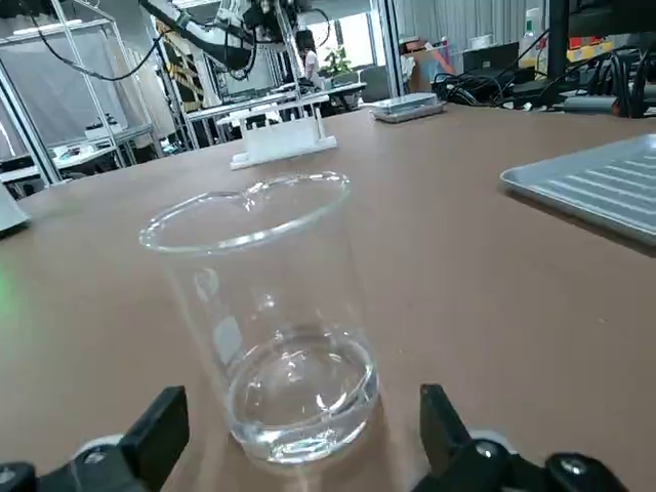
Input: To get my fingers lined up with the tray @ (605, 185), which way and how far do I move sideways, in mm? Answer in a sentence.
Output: That's 244 mm right.
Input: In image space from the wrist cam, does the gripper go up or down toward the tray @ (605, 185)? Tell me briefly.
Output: Looks like up.
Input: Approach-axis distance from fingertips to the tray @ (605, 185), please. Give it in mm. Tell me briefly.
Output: 194 mm more.
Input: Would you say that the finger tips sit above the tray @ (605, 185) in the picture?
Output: No.
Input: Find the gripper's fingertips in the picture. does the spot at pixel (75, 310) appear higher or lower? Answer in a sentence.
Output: The spot at pixel (75, 310) is higher in the picture.
